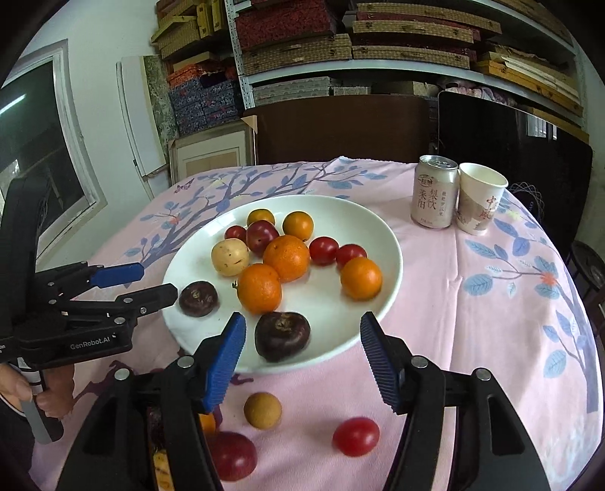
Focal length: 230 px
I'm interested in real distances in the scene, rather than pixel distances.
1. Let me check the distance from the point at (394, 231) to the point at (181, 337). Roughly is fine.
Estimated: 271 millimeters.
2. How far do you reckon the point at (155, 386) is from the point at (379, 163)? Roughly is fine.
Roughly 527 millimeters in a straight line.
3. quick check: the point at (379, 163) or the point at (410, 324) closer to cam?
I'd say the point at (410, 324).
4. Is the separation between the point at (394, 231) and the camera under 500 millimeters?
Yep
